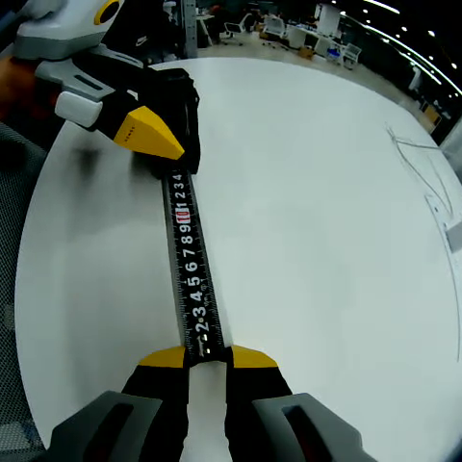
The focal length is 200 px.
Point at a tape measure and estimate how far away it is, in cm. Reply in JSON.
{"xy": [196, 302], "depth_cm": 11.6}
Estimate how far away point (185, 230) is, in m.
0.137
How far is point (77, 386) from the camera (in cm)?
10.8
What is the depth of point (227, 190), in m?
0.163
